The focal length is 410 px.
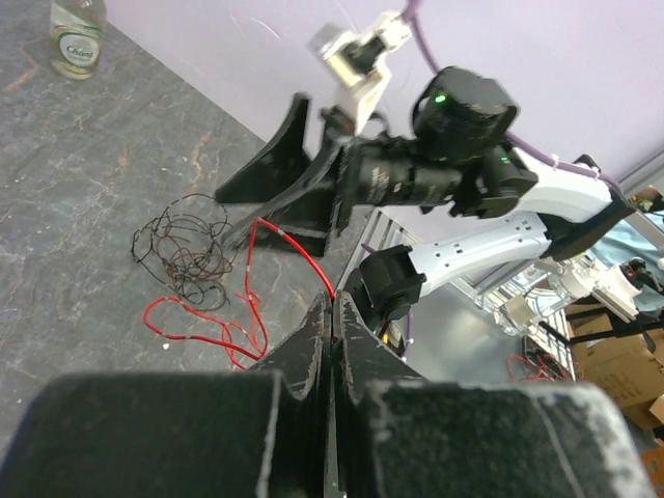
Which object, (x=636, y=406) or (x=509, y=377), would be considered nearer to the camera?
(x=509, y=377)

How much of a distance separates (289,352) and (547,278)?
0.819m

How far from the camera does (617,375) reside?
2.413 m

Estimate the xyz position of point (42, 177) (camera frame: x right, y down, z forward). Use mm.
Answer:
(-366, -89, 496)

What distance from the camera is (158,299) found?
48.6 centimetres

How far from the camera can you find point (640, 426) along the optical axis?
2555mm

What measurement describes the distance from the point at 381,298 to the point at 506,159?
23.6 cm

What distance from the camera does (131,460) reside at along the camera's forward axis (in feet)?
0.100

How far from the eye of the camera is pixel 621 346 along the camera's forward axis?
94.41 inches

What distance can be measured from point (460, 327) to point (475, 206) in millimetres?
470

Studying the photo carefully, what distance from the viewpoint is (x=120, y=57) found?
714 mm

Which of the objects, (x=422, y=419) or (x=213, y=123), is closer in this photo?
(x=422, y=419)

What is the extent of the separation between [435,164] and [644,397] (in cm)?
289.6

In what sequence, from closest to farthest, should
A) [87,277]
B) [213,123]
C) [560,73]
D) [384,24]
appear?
[384,24], [87,277], [560,73], [213,123]

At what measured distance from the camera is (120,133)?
61.0 cm

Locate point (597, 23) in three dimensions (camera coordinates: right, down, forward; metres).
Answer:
(0.376, -0.329, 0.585)

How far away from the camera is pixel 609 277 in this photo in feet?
4.152

